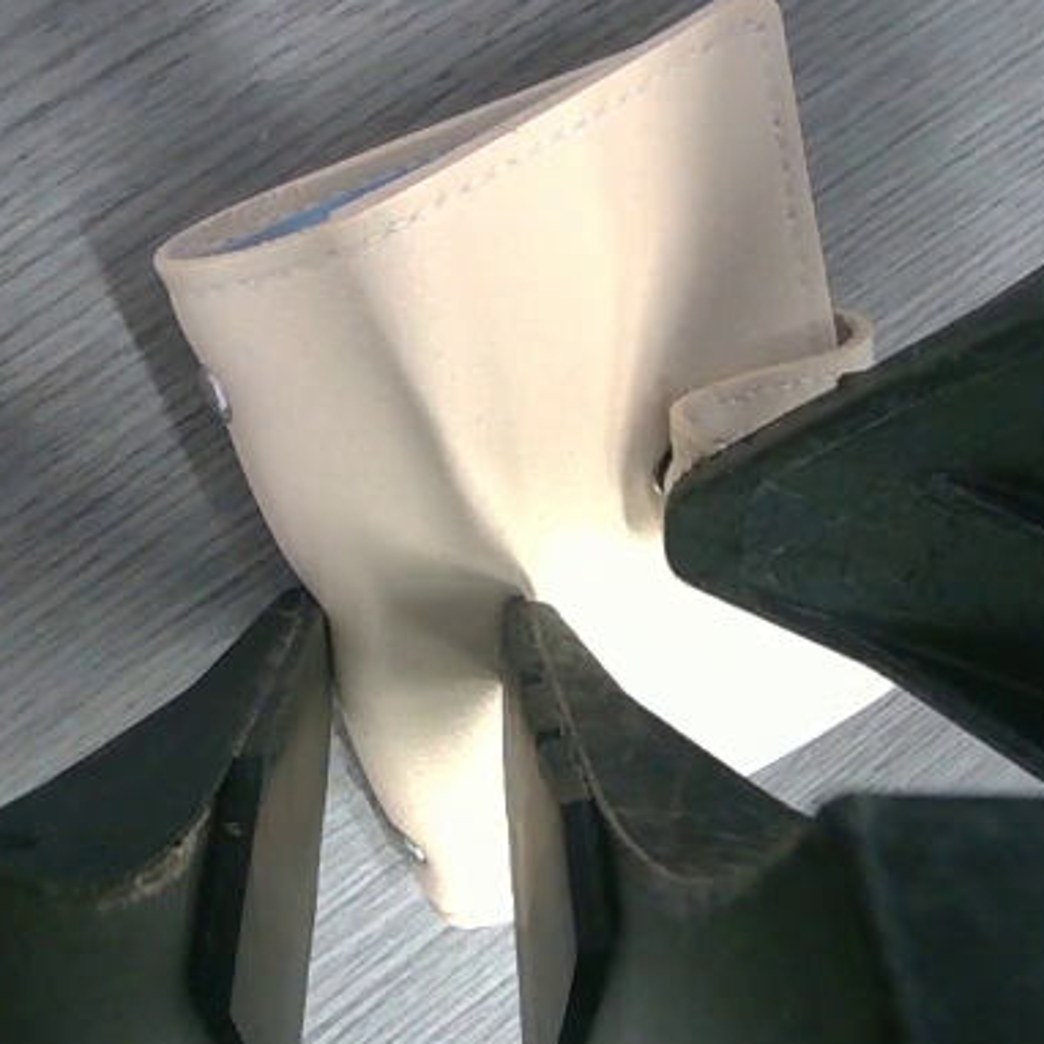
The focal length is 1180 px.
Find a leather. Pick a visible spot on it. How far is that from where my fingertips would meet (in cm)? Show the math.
Where the fingertips would meet: at (403, 621), depth ≈ 14.9 cm
Leather: at (512, 307), depth ≈ 12.5 cm
Ahead = object depth - fingertip depth = 12.5 - 14.9 = -2.4 cm
Right of the fingertips ≈ 1.2 cm
Down from the fingertips ≈ -3.6 cm
Straight-line distance = √(ahead² + right² + down²) = √((-2.4)² + 1.2² + (-3.6)²) = 4.5 cm
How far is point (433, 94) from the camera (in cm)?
13.4
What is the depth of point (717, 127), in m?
0.130
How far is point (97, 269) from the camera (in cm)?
12.6
